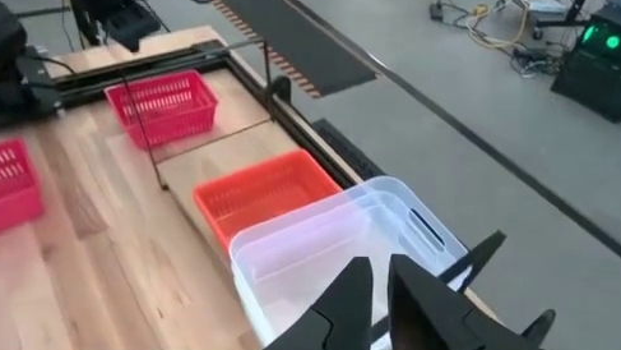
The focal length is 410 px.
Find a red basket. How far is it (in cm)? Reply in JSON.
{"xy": [176, 100], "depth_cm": 75.0}
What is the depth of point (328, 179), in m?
0.541
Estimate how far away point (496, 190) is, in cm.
194.6
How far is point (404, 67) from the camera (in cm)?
262.2
